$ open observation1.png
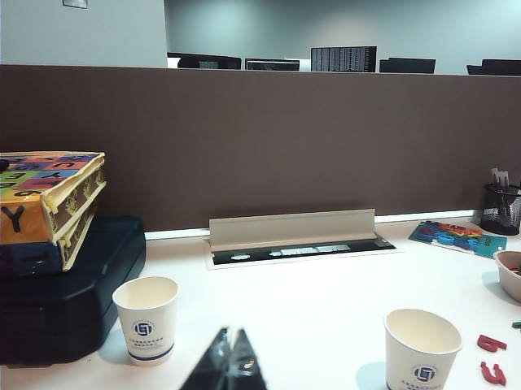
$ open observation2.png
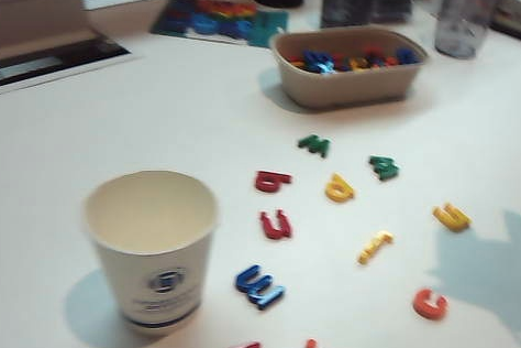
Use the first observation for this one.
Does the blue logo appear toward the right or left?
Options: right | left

right

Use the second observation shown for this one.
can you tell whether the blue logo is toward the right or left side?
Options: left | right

left

